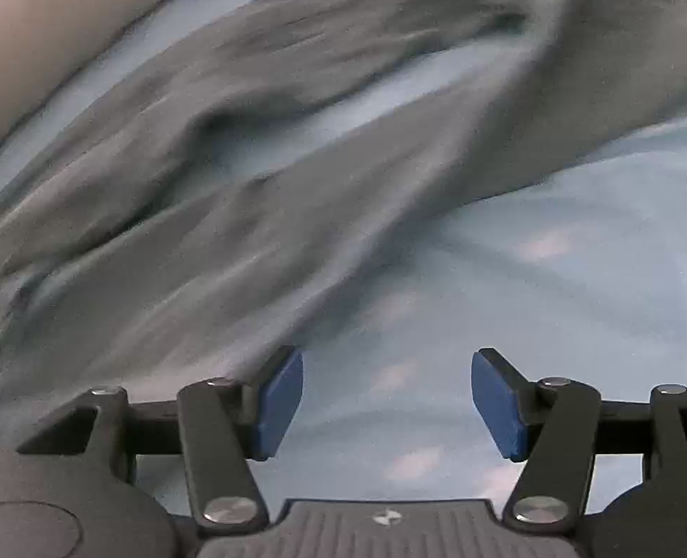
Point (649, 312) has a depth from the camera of 28.8cm.
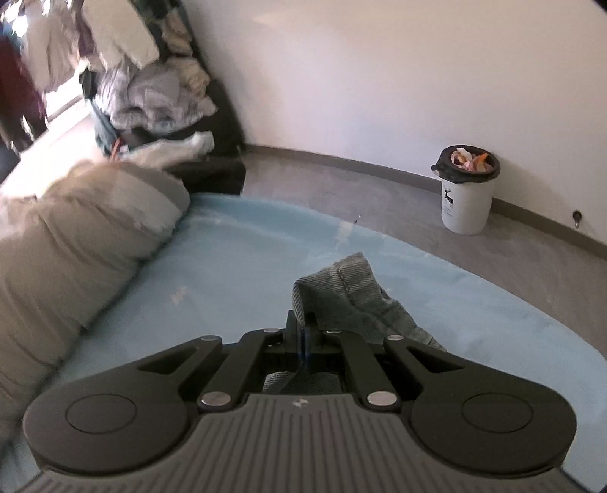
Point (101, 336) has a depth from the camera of 26.9cm.
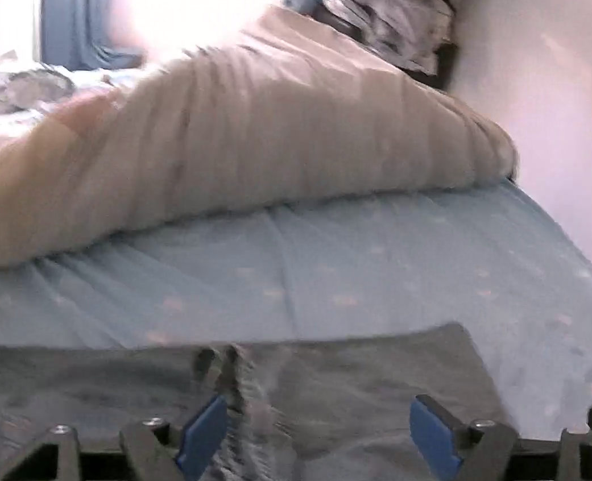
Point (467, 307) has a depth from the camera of 56.2cm.
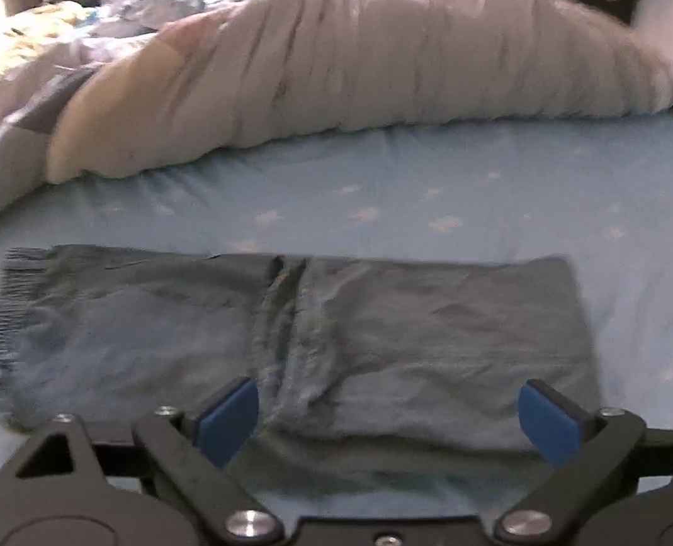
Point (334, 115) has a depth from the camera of 62.1cm.
